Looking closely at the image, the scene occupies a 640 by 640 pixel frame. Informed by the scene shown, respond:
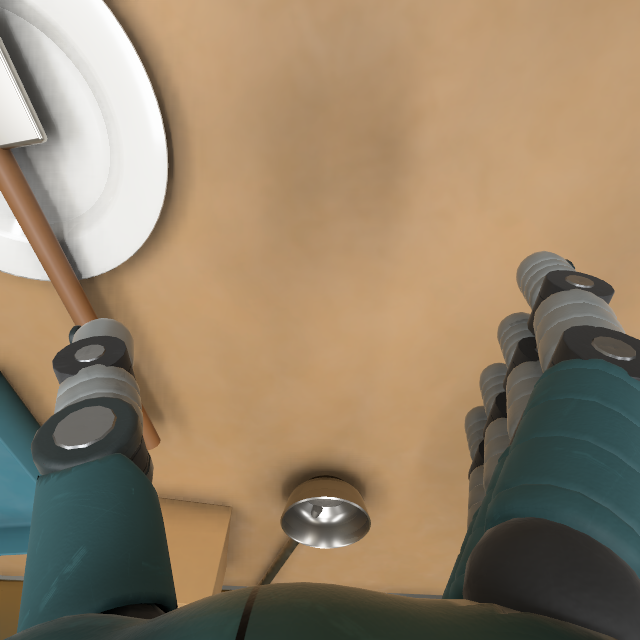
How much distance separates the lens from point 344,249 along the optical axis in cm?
35.7

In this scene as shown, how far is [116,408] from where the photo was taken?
9.8 centimetres

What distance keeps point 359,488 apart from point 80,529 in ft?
1.723

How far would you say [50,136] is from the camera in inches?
12.09

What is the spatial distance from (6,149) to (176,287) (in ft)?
0.537

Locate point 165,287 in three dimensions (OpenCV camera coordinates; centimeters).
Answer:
(-15.5, -3.3, 38.2)

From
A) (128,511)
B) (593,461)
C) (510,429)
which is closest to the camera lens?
(593,461)

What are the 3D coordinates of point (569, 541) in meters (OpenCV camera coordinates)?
(0.027, 0.024, 0.041)

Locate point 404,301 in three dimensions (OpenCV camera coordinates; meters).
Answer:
(0.085, -0.019, 0.384)

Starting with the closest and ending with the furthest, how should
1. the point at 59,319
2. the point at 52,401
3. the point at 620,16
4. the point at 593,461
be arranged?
the point at 593,461 < the point at 620,16 < the point at 59,319 < the point at 52,401

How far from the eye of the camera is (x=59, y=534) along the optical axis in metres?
0.071

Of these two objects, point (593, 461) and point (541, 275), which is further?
point (541, 275)

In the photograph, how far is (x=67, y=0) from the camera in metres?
0.253

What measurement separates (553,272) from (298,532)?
538 millimetres

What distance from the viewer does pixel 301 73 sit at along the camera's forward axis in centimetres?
28.5

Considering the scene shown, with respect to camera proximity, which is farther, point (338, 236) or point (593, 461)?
point (338, 236)

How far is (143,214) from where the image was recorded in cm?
32.7

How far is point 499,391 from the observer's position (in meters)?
0.135

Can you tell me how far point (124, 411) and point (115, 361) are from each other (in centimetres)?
2.5

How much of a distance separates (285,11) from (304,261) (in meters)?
0.187

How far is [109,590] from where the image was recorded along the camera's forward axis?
0.207ft

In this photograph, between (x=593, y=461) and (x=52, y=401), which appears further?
(x=52, y=401)

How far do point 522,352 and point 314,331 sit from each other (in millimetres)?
300
